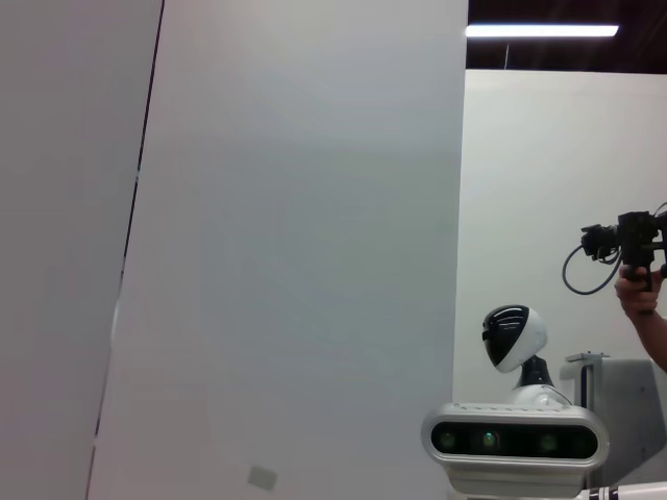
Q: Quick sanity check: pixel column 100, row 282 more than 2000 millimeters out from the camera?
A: no
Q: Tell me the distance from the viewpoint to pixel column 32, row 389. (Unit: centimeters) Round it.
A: 61 centimeters
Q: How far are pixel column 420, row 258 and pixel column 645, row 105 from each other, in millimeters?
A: 2804 millimeters
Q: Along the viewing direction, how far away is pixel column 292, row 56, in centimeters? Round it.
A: 81 centimeters
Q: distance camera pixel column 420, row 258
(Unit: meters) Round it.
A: 0.74 meters
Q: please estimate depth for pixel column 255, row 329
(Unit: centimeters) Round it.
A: 74 centimeters
